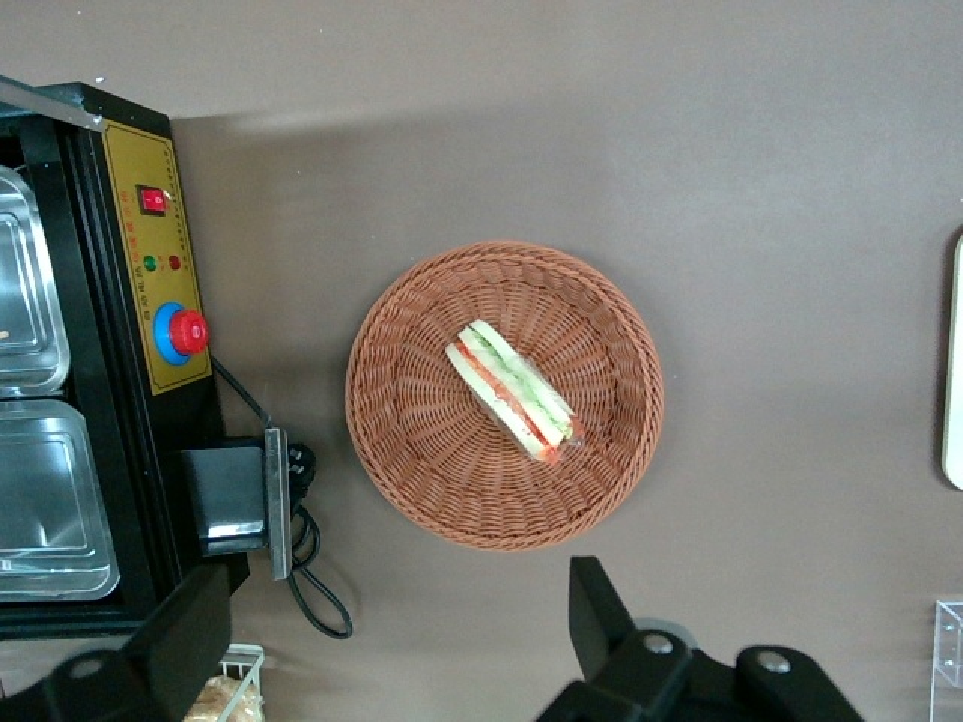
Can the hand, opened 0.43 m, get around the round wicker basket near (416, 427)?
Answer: Yes.
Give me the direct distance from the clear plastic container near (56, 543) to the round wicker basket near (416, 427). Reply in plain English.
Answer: That's roughly 0.353 m.
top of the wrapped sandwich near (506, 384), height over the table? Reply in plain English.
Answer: Its top is 0.123 m up.
